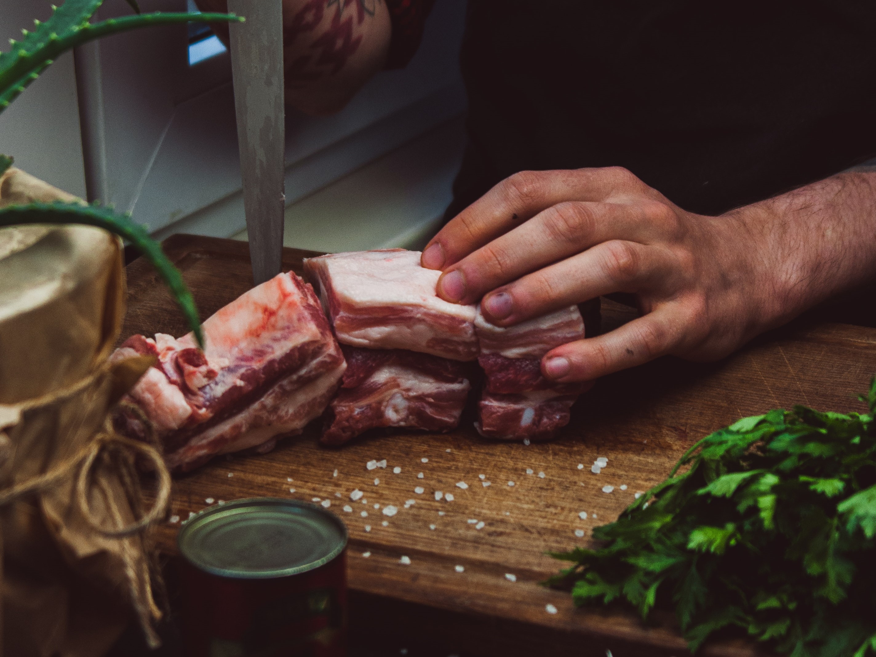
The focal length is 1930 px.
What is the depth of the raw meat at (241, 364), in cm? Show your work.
Edge pixels: (127, 398), (325, 314)
Physical size ~ 9.6 cm
Apparent size = sqrt((325 - 127)**2 + (398 - 314)**2) = 215 px
Distance = focal length * physical size / apparent size = 1930 * 9.6 / 215 = 86.2 cm
